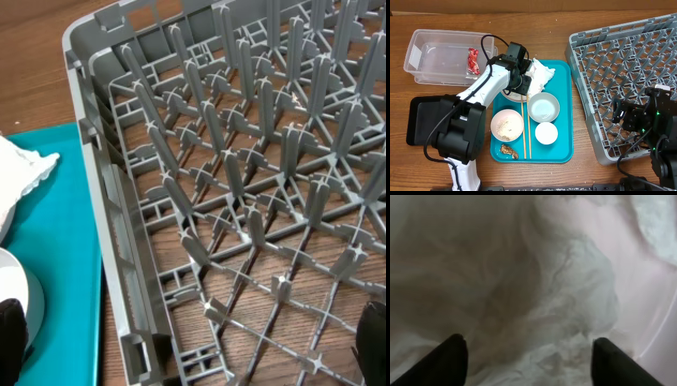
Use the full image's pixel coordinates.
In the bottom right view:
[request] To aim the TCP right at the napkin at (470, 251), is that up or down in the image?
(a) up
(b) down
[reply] a
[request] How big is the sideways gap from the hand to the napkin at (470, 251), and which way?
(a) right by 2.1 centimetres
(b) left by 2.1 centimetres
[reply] b
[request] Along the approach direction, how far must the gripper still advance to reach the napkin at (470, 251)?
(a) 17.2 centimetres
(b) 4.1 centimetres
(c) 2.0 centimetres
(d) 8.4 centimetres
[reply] c
